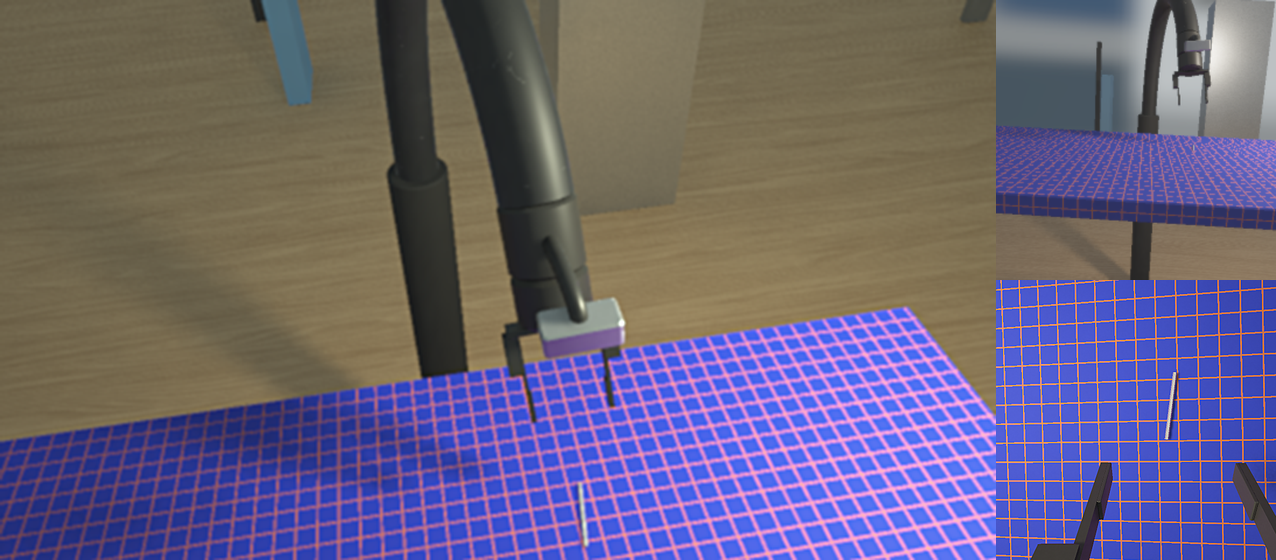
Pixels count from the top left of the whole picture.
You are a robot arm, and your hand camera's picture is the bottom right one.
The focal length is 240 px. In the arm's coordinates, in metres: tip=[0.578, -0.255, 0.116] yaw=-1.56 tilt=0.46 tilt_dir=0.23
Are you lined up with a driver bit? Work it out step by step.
Driver bit: pixel (1171, 405)
Where the gripper would land: (1175, 445)
Offset right in the image: about -0.005 m
Offset up in the image: about 0.038 m
Image right, in the arm's axes = (cos(yaw), sin(yaw)) = (cos(-1.56), sin(-1.56)) = (0.011, -1.000)
Image up, in the arm's axes = (-sin(yaw), cos(yaw)) = (1.000, 0.011)
Move = offset right * image right + offset up * image up = -0.005 * (0.011, -1.000) + 0.038 * (1.000, 0.011) = (0.038, 0.005) m
Target = tip + move = (0.578, -0.255) + (0.038, 0.005) = (0.616, -0.250) m
Length of the move = sqrt(0.038^2 + 0.005^2) = 0.038 m
Lined up (within 0.02 m)? 0.038 >= 0.02, so no
